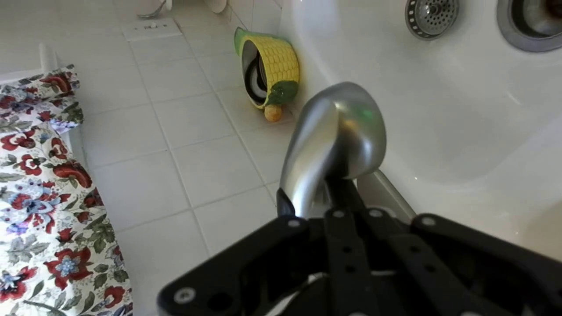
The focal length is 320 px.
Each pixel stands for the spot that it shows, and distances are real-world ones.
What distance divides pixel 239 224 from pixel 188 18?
1.743 ft

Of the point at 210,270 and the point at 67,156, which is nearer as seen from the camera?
the point at 210,270

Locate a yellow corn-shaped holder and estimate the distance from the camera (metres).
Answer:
[281, 66], 0.506 metres

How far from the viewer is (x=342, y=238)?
0.103 meters

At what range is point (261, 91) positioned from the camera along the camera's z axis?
1.850 feet

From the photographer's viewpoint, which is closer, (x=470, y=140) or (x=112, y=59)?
(x=470, y=140)

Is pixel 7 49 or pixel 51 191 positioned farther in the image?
pixel 7 49

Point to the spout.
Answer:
(355, 118)

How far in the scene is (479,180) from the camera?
0.344 meters

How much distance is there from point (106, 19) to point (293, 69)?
460 millimetres

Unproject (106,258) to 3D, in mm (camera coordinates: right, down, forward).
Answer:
(-186, 104, 341)

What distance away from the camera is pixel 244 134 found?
0.540 meters

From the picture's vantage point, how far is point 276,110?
536 millimetres

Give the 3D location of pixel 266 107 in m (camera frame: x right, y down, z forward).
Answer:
(-0.026, -0.088, 0.535)

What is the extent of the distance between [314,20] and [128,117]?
34.1 centimetres

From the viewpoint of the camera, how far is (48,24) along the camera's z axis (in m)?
0.658

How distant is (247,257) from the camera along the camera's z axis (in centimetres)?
9.9

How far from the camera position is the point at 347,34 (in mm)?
534

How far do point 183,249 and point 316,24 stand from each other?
1.291ft
